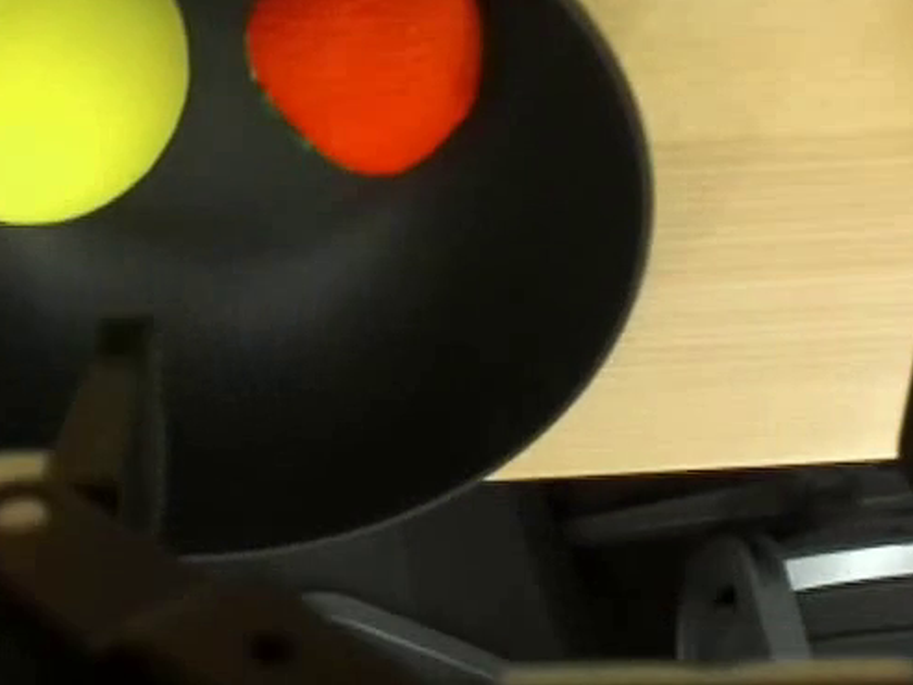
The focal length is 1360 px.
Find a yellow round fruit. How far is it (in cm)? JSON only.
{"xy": [25, 62], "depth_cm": 22.9}
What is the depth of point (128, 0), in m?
0.235
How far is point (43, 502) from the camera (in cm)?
11.5
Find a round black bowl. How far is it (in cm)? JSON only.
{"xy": [352, 367], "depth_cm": 31.8}
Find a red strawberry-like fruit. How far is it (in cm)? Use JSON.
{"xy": [363, 52], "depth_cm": 25.2}
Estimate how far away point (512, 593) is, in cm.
138.0
